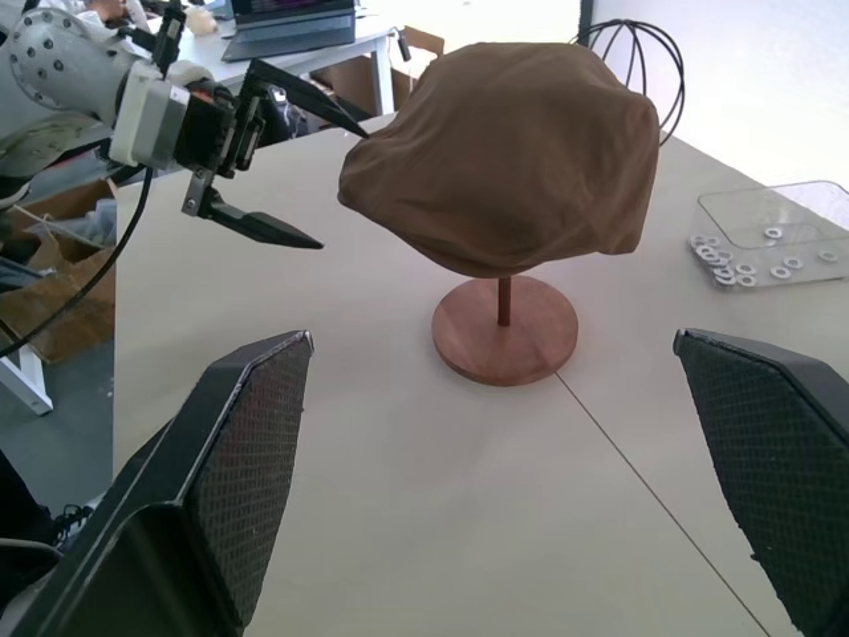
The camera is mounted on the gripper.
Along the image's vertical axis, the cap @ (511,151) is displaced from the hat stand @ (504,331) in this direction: up.
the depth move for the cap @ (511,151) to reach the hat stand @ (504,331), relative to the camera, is farther
